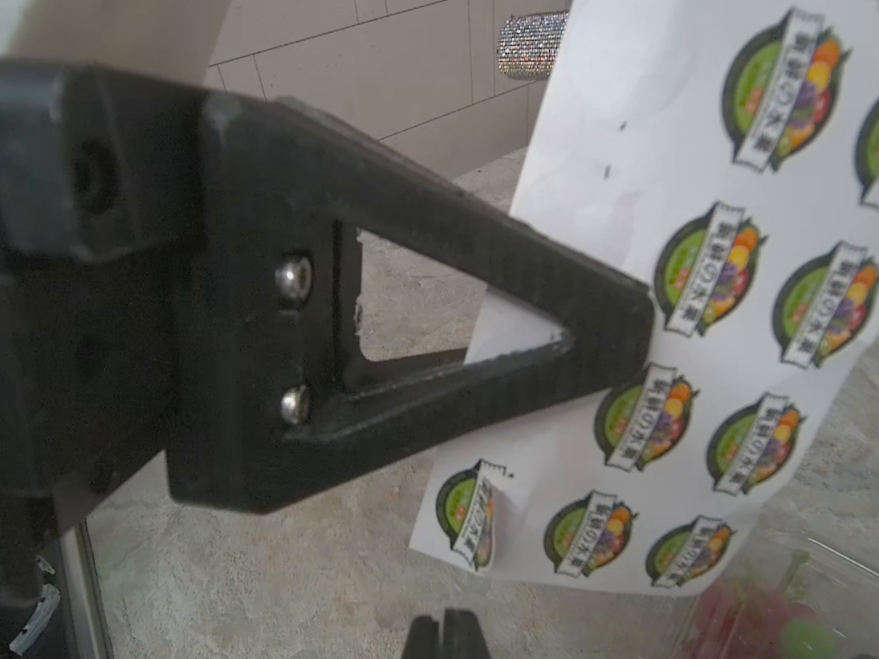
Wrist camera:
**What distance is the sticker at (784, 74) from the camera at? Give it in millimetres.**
Around 89 mm.

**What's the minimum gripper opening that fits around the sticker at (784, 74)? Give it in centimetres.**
Around 2 cm.

